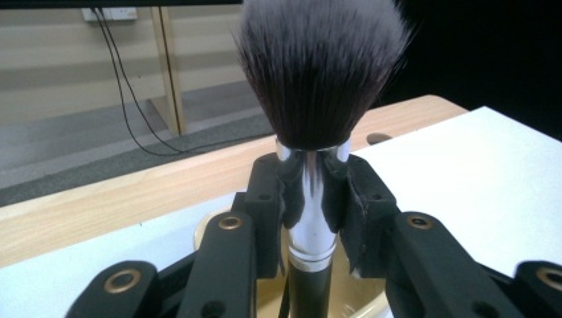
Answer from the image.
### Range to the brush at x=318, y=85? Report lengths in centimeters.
It's about 7.3 cm away.

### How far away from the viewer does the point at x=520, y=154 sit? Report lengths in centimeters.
Around 41.4 cm.

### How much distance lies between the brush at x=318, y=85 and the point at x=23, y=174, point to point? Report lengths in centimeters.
Close to 156.0 cm.

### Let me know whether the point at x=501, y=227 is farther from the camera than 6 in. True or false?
true

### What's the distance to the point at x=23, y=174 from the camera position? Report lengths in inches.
About 46.8 in from the camera.

